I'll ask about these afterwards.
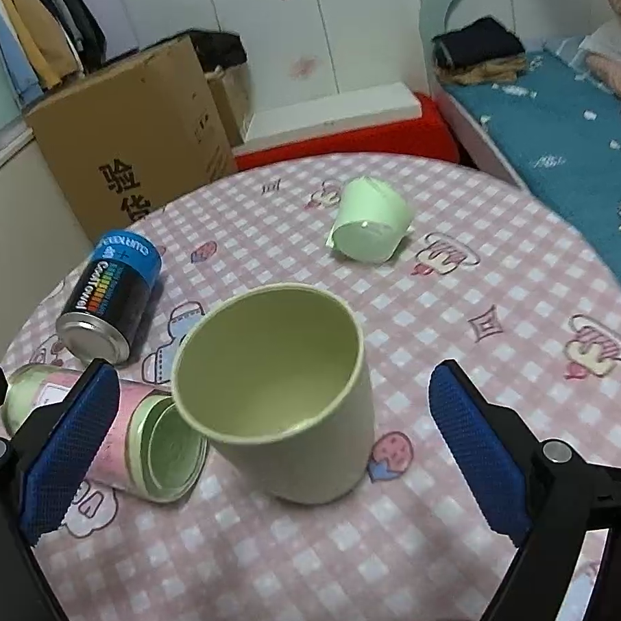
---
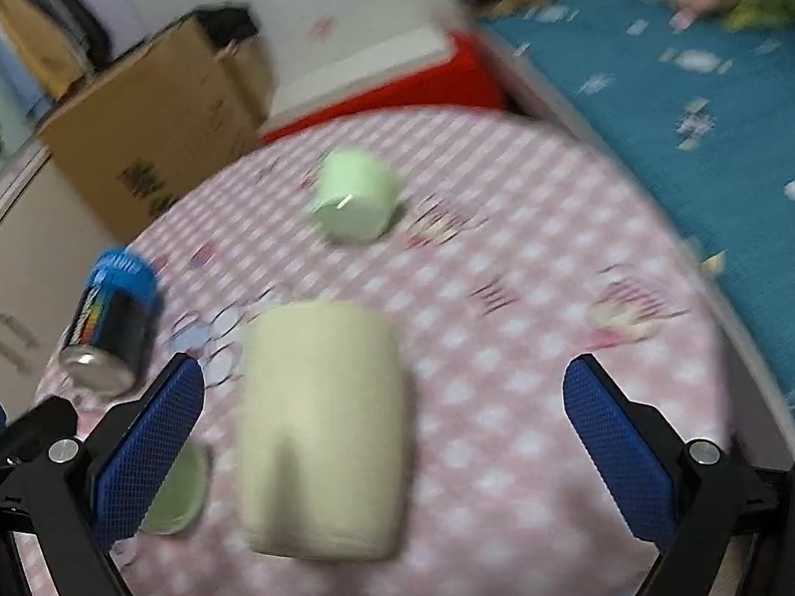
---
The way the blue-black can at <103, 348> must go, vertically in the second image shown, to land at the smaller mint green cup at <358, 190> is up.
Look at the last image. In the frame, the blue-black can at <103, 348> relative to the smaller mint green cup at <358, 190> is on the left.
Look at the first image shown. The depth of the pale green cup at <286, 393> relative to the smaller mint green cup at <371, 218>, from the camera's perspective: closer.
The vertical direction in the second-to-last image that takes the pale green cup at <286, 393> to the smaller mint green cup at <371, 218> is up.
